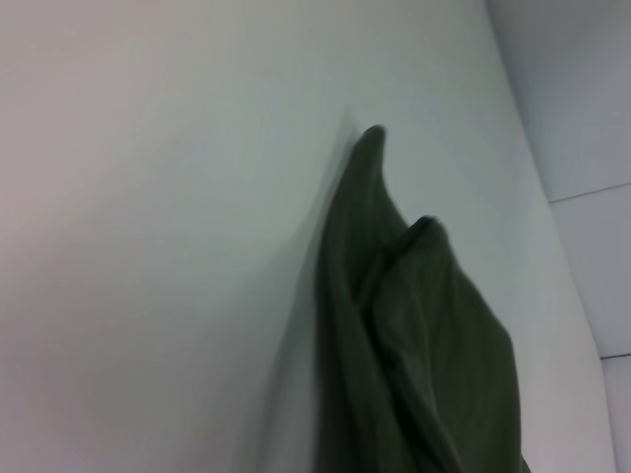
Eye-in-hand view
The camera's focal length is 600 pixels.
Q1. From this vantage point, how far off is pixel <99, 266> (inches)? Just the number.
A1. 5.9

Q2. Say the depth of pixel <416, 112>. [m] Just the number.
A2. 0.426

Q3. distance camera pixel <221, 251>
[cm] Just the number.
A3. 19.3

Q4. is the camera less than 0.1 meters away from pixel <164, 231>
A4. No.

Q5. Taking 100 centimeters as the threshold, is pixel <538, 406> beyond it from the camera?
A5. No.

